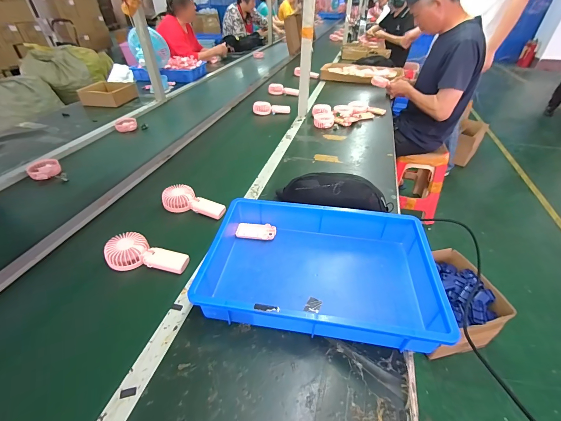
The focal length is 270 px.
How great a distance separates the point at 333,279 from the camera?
582 mm

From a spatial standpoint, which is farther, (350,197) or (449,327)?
(350,197)

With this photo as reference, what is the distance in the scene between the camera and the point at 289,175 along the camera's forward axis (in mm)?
883

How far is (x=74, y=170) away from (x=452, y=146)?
2224 millimetres

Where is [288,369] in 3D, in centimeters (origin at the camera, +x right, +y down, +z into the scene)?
(1.3, 25.6, 43.7)

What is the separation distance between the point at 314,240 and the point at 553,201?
2331mm

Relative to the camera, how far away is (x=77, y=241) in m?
0.651

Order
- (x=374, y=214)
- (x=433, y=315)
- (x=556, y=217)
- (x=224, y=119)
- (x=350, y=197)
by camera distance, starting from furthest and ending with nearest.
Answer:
1. (x=556, y=217)
2. (x=224, y=119)
3. (x=350, y=197)
4. (x=374, y=214)
5. (x=433, y=315)

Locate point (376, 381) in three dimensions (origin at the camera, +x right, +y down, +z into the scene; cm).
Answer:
(15.1, 26.9, 42.8)

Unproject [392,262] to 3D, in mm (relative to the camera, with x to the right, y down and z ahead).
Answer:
(253, 116, 613)

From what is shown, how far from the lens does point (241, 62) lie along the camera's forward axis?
2.193 meters

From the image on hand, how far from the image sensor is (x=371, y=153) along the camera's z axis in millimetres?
1010

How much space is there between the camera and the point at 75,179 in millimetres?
887

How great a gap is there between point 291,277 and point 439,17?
53.29 inches

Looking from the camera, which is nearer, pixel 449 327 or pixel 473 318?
pixel 449 327

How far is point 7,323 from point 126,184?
1.365ft

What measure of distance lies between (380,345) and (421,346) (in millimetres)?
67

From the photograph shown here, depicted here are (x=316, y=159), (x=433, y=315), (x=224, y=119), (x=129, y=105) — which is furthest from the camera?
(x=129, y=105)

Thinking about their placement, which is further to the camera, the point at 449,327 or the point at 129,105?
the point at 129,105

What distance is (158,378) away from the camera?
0.425 metres

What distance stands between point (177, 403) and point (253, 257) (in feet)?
0.961

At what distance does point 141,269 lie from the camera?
0.593m

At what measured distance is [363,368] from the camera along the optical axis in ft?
1.449
